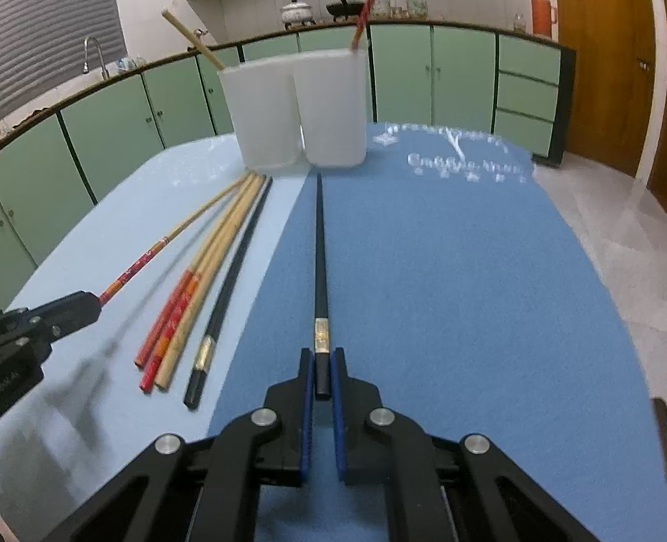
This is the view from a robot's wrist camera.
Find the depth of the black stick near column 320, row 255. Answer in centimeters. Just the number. 19.2
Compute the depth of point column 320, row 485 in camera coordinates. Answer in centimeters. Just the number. 10.2
